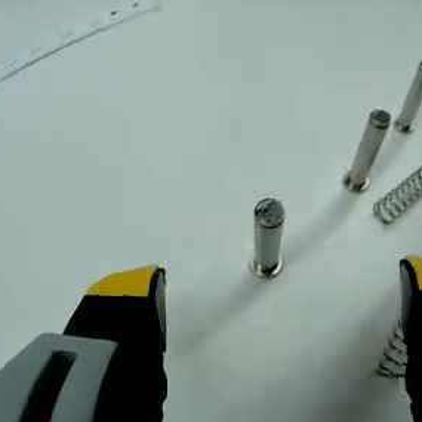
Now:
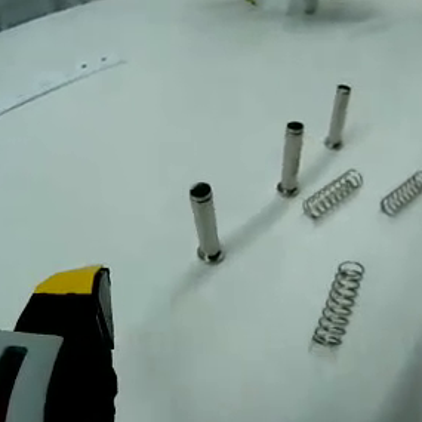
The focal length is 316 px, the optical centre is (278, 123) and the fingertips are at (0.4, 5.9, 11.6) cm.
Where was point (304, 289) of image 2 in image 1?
[372, 312]
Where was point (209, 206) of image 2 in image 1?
[277, 231]
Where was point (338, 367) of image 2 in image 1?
[400, 401]
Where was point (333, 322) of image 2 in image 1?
[400, 353]
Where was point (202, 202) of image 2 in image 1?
[269, 227]
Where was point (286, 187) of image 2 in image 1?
[354, 180]
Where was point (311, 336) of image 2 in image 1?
[375, 368]
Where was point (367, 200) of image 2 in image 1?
out of view
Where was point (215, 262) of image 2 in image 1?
[270, 276]
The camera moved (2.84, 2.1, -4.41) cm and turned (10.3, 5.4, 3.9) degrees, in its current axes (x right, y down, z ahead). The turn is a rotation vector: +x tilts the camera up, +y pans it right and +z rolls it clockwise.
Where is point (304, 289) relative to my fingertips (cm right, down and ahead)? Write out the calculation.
Match in image 1: (372, 312)
Lens distortion: too large to triangulate
Depth by eye ~ 16.8 cm
Right of the camera ~ 1.5 cm
Down from the camera ~ 9.8 cm
From the fingertips = (right, down, depth) - fingertips = (1.5, 9.8, 16.8) - (0.4, 5.9, 11.6) = (1.1, 3.9, 5.2) cm
Is that point where the fingertips would close? no
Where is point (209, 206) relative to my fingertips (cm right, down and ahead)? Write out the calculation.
Match in image 1: (277, 231)
Lens distortion: small
Without the rotation = (277, 231) rotated by (-10.3, -5.4, -3.9) degrees = (256, 301)
Parallax in y = 301 - 206 = 95 px
Pixels from centre = 301 - 123 = 178 px
Depth = (focal length * move down - pixels from centre * move ahead) / parallax = (316 * 2.1 - 178 * (-4.41)) / 95 = (663.6 - (-784.98)) / 95 = 1448.58 / 95 = 15.2 cm
Right of the camera ~ -3.5 cm
Down from the camera ~ 4.2 cm
From the fingertips = (right, down, depth) - fingertips = (-3.5, 4.2, 15.2) - (0.4, 5.9, 11.6) = (-3.9, -1.7, 3.6) cm
Is that point where the fingertips would close? no
